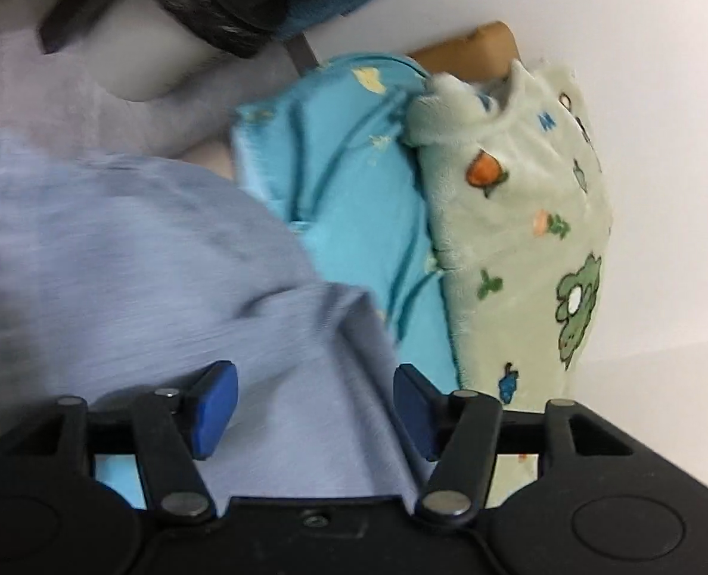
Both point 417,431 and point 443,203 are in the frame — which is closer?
point 417,431

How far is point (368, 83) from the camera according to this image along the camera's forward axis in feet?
1.613

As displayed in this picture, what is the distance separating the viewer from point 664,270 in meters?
1.004

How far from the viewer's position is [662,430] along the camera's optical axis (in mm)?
972

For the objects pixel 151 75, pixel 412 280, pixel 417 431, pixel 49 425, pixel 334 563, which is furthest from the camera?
pixel 151 75

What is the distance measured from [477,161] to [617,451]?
0.425 m

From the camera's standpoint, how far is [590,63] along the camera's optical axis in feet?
2.616

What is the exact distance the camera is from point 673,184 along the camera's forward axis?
87.5 centimetres

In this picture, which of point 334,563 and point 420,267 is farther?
point 420,267

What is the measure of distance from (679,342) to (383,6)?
50.04 inches

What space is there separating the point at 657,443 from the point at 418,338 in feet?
3.273

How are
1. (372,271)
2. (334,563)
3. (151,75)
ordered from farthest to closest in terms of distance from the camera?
1. (151,75)
2. (372,271)
3. (334,563)

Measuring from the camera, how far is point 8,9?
0.396 m

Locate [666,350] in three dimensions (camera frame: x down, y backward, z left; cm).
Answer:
(20.5, -113.4, -98.8)

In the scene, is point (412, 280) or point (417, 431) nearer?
point (417, 431)

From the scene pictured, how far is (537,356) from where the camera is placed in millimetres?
569

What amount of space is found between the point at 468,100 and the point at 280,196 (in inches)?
10.22

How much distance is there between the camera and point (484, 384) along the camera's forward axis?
53.1 centimetres

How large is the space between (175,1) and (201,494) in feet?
1.780

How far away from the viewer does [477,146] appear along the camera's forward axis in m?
0.450

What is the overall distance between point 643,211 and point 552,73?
456 mm

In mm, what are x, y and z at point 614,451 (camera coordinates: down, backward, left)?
(34, -77, -55)

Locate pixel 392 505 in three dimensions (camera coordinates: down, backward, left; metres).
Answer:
(0.033, -0.062, -0.006)
